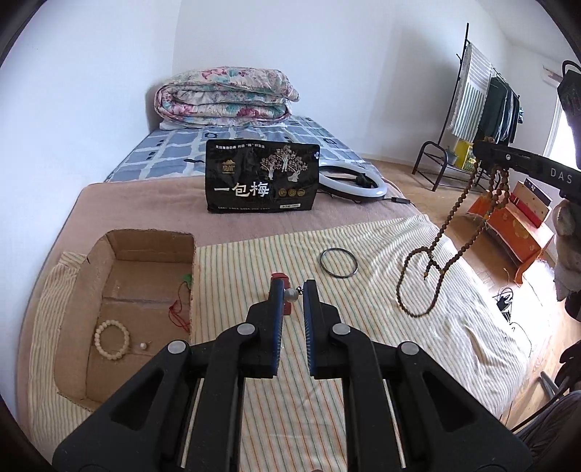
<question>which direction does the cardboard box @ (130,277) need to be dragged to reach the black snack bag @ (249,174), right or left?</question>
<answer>Right.</answer>
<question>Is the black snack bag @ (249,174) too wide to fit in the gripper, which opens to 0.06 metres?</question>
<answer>Yes.</answer>
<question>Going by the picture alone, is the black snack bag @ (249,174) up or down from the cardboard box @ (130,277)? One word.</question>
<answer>Up.</answer>
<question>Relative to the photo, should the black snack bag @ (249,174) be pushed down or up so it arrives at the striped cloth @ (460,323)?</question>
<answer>Down.</answer>
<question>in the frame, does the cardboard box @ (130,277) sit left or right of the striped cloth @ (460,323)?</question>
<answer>Left.</answer>
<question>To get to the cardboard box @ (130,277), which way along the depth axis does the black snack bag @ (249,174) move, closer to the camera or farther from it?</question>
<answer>Closer.</answer>
